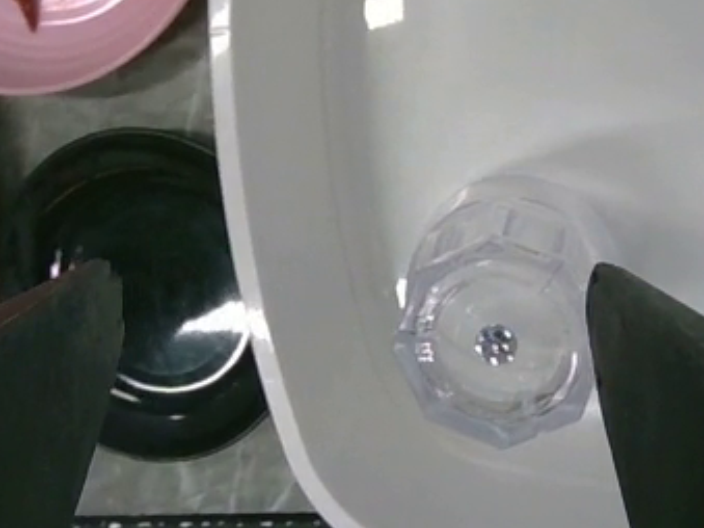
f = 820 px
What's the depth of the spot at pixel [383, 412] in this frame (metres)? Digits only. 0.329
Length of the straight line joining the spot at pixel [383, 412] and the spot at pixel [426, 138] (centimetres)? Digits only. 11.1
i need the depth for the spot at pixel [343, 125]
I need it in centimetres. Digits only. 33.2
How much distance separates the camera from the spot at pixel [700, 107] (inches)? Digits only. 12.0
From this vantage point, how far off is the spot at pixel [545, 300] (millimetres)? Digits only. 248
